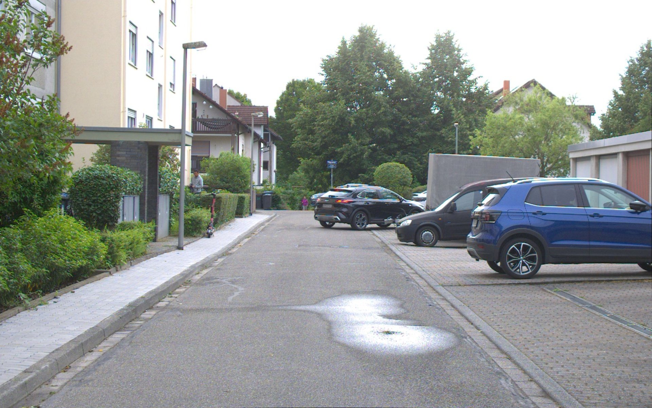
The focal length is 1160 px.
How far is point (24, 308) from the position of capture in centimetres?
1248

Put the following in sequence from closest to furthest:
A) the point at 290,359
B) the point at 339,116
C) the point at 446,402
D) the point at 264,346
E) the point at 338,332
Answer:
the point at 446,402, the point at 290,359, the point at 264,346, the point at 338,332, the point at 339,116

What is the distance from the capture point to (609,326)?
42.0ft

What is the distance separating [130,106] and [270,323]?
23.8 meters

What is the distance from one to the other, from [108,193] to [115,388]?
1400 centimetres

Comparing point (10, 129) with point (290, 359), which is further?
point (10, 129)

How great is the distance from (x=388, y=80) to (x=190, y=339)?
197 feet

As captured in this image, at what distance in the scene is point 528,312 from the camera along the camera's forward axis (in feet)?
46.7

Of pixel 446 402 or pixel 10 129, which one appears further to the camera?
pixel 10 129

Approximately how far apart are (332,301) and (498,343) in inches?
157

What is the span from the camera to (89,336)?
36.2 feet

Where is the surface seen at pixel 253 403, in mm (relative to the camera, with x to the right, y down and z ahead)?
(-490, 1399, 8074)

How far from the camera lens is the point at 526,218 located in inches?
722

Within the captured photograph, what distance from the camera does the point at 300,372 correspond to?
936 centimetres

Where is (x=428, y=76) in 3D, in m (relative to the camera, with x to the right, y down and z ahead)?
(6.48, -7.57, 71.99)

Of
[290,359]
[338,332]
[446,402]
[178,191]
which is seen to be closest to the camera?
[446,402]

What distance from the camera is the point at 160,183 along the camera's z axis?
90.5 feet

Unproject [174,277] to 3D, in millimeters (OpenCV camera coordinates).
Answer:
(-2300, 1188, 17952)

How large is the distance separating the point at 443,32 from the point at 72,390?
65.5m

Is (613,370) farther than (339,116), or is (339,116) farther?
(339,116)

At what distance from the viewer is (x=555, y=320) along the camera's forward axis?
13415 millimetres

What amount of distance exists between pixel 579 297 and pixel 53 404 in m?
9.48

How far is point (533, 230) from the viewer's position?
18.3 m
